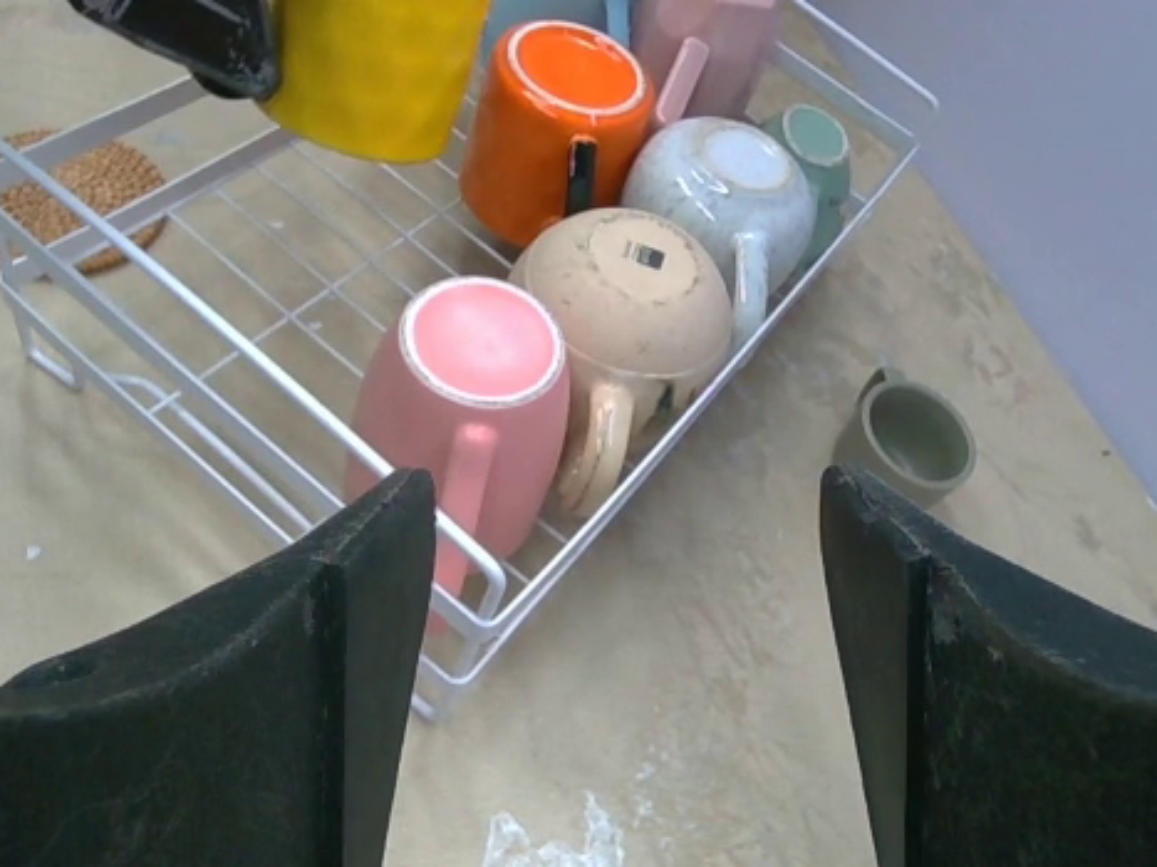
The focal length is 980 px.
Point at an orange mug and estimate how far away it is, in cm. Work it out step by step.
Position in the image: (563, 100)
Edge pixels: (478, 116), (633, 158)
Span in pixels = sqrt((633 - 478)**2 + (158 - 116)**2) = 161 px
Actual span ~ 7.8 cm
Depth = focal length * actual span / span in pixels = 980 * 7.8 / 161 = 47.5 cm
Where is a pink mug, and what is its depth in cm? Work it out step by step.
Position in the image: (464, 402)
Edge pixels: (398, 323), (556, 466)
Span in pixels = sqrt((556 - 398)**2 + (466 - 323)**2) = 213 px
Actual span ~ 7.4 cm
Depth = focal length * actual span / span in pixels = 980 * 7.4 / 213 = 34.0 cm
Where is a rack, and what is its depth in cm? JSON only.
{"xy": [301, 211], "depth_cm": 53.9}
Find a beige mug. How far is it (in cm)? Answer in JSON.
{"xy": [630, 286], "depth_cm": 39.0}
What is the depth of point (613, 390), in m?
0.388
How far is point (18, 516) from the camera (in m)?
0.399
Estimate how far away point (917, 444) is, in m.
0.536
